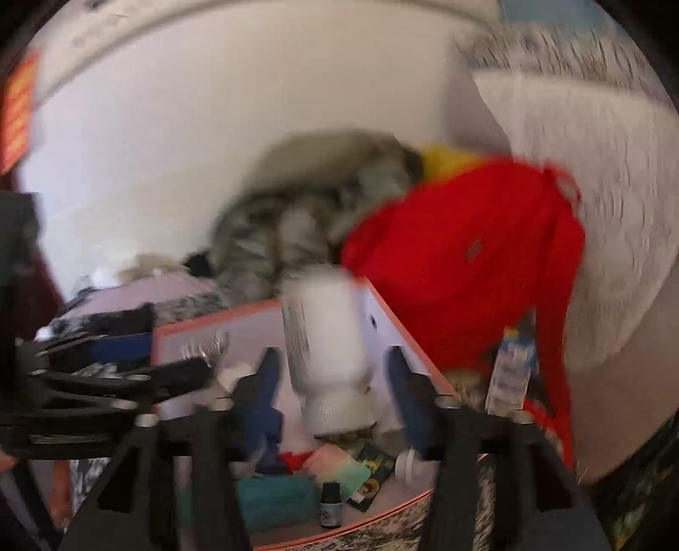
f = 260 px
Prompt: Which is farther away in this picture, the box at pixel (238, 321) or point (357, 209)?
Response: point (357, 209)

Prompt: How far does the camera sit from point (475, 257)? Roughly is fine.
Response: about 39 cm

